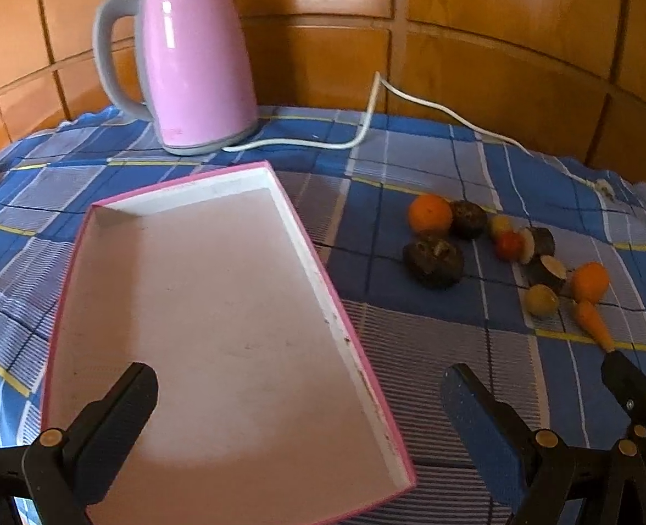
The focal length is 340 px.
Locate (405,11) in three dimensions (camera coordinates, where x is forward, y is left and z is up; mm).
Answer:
(386, -128, 367)

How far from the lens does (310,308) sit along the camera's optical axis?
224mm

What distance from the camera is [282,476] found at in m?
0.145

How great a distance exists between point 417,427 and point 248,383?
100 millimetres

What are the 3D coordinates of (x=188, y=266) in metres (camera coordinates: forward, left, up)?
(0.249, 0.105, -0.003)

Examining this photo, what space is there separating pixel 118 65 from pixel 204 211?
512mm

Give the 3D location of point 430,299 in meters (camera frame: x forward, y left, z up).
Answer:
(0.238, -0.079, -0.027)

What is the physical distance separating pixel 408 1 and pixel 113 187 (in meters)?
0.480

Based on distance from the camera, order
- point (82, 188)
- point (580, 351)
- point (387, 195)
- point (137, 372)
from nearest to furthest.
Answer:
1. point (137, 372)
2. point (580, 351)
3. point (387, 195)
4. point (82, 188)

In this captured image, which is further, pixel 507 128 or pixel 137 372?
pixel 507 128

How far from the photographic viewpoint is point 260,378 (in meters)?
0.186

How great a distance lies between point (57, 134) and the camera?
538 mm

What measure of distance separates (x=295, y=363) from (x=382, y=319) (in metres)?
0.067

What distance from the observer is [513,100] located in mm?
431

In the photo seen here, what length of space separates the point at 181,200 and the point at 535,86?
0.533 meters

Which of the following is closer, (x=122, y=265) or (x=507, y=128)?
(x=122, y=265)

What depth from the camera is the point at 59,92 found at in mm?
552

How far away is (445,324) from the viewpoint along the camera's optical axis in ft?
0.733

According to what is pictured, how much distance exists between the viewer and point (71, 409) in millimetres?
155

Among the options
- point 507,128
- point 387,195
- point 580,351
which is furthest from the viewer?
point 507,128

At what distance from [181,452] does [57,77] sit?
0.864 m

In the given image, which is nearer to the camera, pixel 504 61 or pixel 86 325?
pixel 86 325

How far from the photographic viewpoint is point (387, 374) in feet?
0.634
